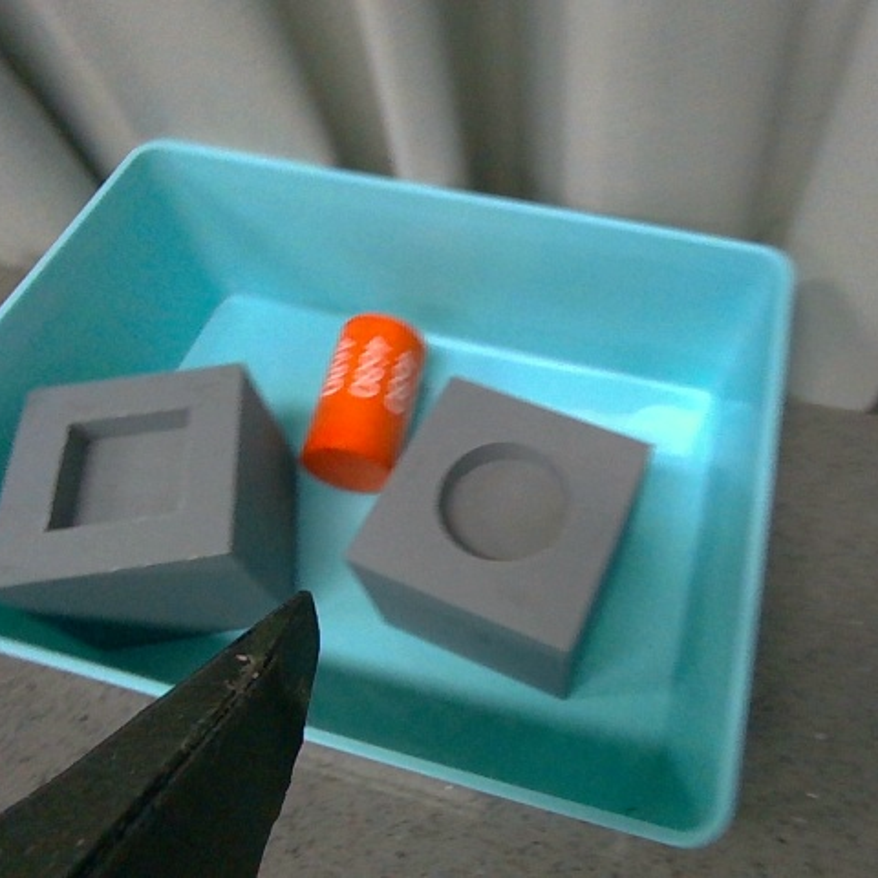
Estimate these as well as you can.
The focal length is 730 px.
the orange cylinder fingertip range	0.258m
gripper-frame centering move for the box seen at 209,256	0.195m left; 0.040m down
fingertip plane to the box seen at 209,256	0.327m
